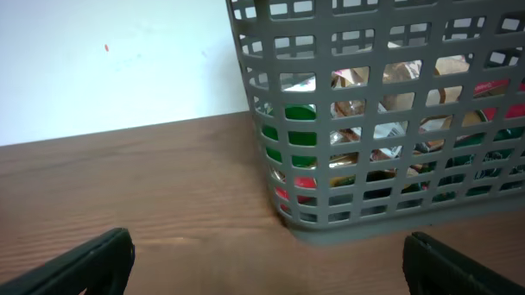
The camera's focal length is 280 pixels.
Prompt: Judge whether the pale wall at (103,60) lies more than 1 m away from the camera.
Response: No.

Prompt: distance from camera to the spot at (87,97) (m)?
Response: 0.574 m.

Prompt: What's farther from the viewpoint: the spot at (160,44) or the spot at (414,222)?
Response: The spot at (160,44).

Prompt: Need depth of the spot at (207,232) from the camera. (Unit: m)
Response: 0.334 m.

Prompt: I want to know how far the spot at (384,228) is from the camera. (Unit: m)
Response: 0.302 m.

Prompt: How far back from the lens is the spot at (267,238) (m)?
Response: 0.317 m.

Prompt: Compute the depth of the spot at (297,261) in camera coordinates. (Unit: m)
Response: 0.287 m.

